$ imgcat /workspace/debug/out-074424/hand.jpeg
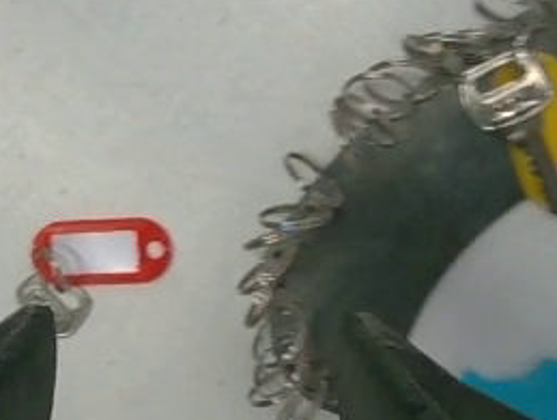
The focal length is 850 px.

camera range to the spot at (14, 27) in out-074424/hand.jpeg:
28.3 centimetres
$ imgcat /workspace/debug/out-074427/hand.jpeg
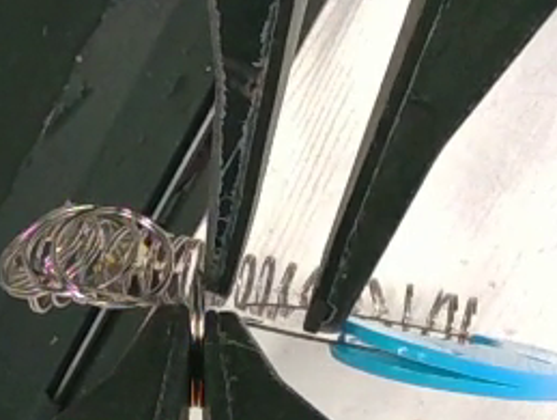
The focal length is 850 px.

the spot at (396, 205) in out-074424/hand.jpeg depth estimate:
27.4 centimetres
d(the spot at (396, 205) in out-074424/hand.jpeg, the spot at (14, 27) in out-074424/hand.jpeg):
14.1 centimetres
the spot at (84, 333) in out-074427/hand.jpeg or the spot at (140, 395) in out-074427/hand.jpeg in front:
The spot at (140, 395) in out-074427/hand.jpeg
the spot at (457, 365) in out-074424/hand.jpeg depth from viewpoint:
28.1 centimetres
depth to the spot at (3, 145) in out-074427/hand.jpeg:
39.4 centimetres
